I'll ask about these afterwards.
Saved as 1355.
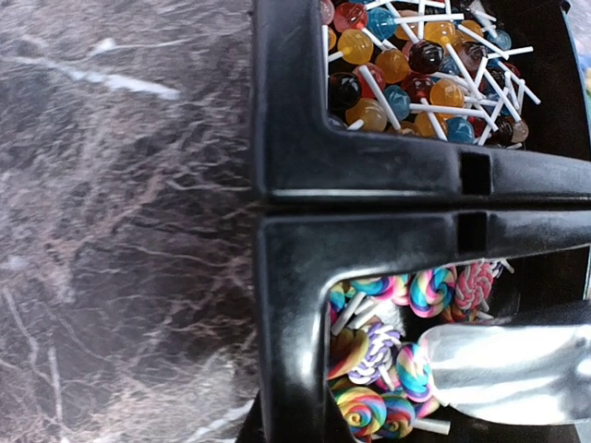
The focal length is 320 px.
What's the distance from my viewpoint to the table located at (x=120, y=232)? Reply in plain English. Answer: I'd estimate 11.1 cm.
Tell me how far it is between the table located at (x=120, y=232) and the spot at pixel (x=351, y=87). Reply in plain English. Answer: approx 10.3 cm
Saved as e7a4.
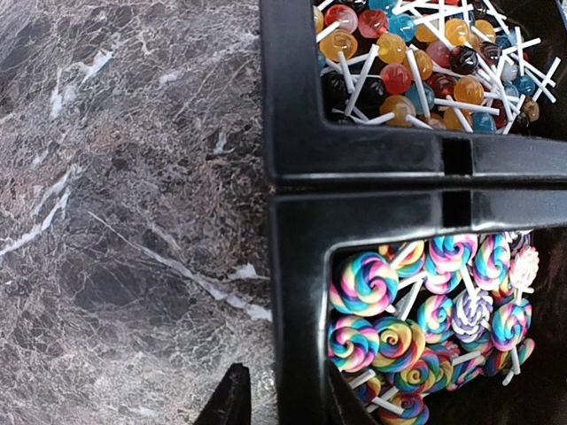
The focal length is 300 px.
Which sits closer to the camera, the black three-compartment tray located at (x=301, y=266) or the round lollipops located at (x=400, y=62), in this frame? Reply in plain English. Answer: The black three-compartment tray is in front.
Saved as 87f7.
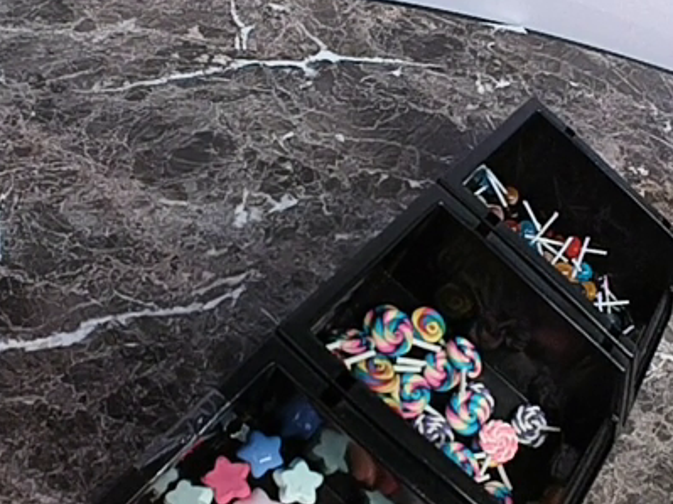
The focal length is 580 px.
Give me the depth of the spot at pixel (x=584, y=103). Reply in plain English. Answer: Approximately 51.4 cm.
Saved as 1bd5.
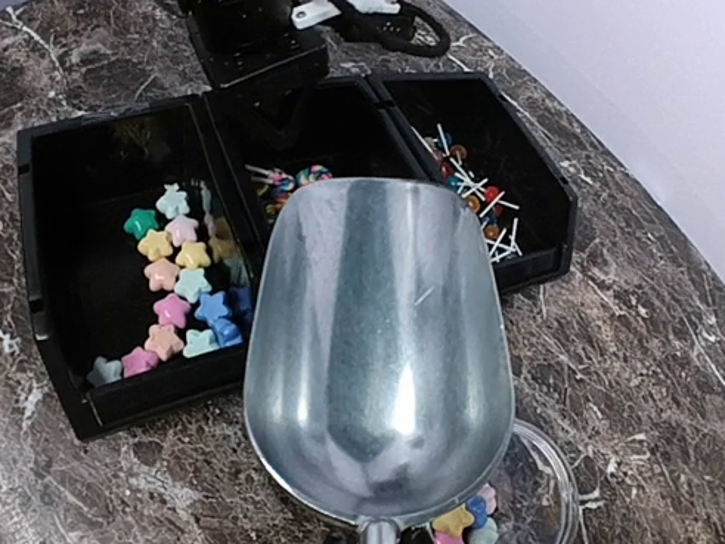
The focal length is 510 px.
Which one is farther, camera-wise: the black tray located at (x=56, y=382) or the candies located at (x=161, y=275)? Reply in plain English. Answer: I think the candies.
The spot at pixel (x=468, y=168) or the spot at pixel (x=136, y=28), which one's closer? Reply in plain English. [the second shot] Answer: The spot at pixel (x=468, y=168) is nearer.
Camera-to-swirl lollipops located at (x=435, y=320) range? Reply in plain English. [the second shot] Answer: Depth: 12.4 cm.
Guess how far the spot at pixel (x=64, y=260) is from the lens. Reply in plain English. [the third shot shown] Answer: Approximately 30.0 cm.
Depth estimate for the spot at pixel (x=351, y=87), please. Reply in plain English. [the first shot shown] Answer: It's about 10.7 cm away.
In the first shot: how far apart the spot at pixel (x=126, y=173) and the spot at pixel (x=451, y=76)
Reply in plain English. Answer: Approximately 14.0 cm.
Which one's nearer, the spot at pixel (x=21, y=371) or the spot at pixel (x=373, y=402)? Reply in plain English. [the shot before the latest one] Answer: It's the spot at pixel (x=373, y=402).
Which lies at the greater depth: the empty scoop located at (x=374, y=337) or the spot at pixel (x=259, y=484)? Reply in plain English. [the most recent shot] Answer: I'd go with the spot at pixel (x=259, y=484).
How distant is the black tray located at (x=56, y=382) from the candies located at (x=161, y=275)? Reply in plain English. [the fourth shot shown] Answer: Roughly 10.5 cm in a straight line.
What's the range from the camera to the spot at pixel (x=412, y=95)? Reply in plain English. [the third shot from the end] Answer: Estimated at 11.2 cm.
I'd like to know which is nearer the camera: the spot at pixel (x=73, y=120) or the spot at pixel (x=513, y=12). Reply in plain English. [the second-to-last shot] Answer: The spot at pixel (x=73, y=120) is nearer.
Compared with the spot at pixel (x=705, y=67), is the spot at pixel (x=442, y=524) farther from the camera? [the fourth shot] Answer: no
